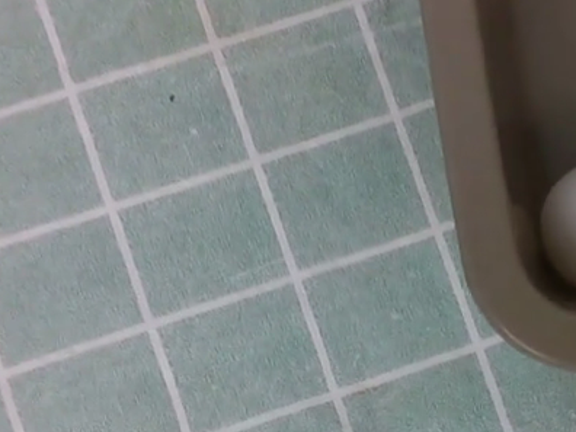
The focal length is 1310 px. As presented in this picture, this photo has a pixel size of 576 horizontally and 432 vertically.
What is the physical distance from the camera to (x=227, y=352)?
412mm

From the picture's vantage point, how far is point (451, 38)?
1.099ft

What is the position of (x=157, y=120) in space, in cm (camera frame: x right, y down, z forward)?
(-4.0, -3.0, 43.0)

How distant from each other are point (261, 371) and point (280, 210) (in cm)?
5.2

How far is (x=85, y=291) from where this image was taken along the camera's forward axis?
0.420 meters

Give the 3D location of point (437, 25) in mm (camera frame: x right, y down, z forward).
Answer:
(38, -48, 337)

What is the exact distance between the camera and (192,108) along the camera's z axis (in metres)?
0.430

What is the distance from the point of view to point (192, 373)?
41.1 centimetres

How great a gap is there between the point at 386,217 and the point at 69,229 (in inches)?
3.88

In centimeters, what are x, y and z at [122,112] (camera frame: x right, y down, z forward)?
(-5.1, -3.2, 43.1)

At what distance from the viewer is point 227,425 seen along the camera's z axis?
1.334ft

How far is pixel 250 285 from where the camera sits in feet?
1.364

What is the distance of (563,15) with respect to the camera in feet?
1.392

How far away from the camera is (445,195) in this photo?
0.416m
